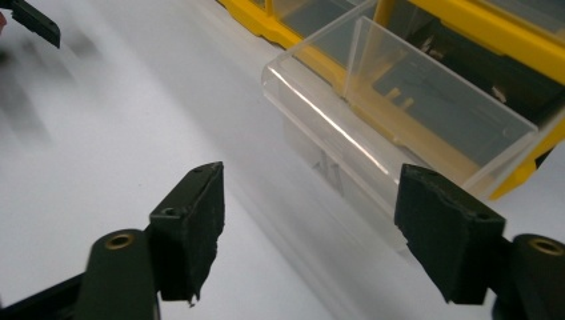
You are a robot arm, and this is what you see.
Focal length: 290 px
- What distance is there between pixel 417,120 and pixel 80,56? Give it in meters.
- approximately 0.341 meters
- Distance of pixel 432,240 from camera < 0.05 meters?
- nope
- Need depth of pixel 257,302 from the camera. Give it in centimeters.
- approximately 19.3 centimeters
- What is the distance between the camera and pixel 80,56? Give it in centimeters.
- approximately 30.9 centimeters
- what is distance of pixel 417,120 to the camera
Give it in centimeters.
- approximately 21.1 centimeters
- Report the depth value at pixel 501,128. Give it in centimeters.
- approximately 15.3 centimeters
